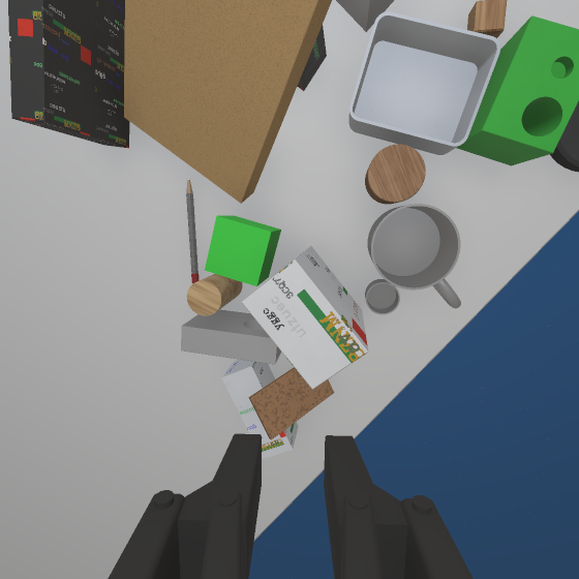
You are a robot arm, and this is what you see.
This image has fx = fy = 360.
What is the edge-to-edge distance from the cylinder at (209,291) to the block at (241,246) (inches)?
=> 0.2
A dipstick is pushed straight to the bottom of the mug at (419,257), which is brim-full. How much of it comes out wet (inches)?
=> 2.5
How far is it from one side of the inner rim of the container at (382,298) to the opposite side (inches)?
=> 1.3
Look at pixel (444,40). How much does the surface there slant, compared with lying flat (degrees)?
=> 90
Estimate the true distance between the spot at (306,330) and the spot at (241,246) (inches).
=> 4.8
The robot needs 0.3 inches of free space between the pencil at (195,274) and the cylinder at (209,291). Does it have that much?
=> yes
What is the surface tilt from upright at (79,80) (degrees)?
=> 0
